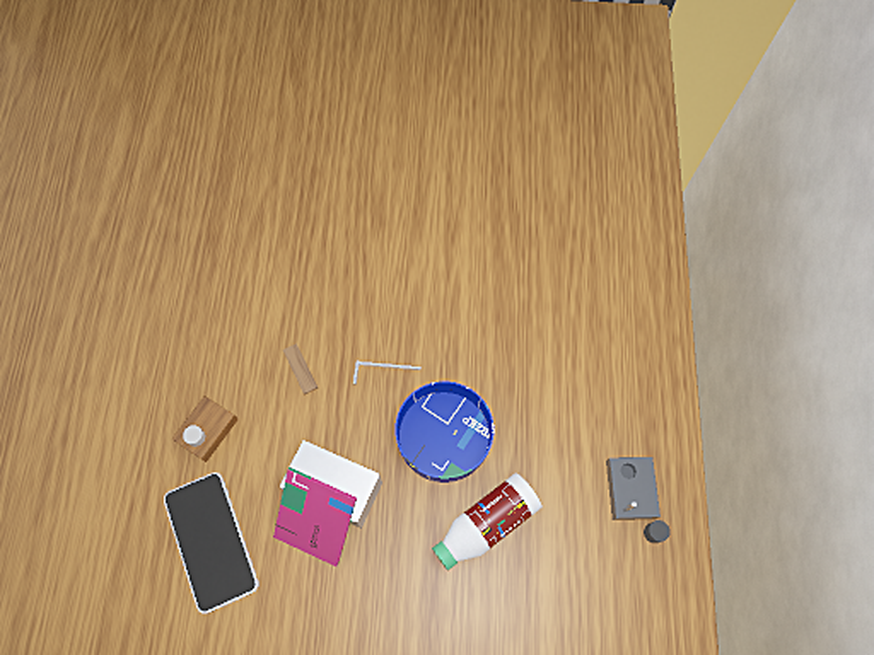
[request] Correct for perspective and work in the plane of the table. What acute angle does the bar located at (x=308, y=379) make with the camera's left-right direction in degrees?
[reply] About 62 degrees.
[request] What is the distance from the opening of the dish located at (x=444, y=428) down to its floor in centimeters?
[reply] About 3.6 cm.
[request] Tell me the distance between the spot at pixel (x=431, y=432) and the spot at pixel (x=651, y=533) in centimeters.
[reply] About 27.6 cm.
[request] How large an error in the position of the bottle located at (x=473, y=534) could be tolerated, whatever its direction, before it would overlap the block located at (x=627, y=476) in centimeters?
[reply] About 8.5 cm.
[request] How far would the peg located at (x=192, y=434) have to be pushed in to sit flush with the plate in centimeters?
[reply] About 1.4 cm.
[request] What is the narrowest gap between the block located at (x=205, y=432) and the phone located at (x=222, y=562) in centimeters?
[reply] About 1.6 cm.
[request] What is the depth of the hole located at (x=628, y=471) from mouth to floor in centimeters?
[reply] About 1.1 cm.
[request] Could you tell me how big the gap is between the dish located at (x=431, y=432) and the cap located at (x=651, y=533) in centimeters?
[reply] About 19.8 cm.
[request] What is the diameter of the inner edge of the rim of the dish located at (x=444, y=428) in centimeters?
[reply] About 11.1 cm.
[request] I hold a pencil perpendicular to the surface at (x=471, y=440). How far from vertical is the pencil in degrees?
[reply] About 0 degrees.
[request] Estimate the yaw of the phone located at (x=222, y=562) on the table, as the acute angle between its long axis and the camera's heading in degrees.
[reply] About 25 degrees.
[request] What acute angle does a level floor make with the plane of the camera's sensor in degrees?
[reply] About 22 degrees.
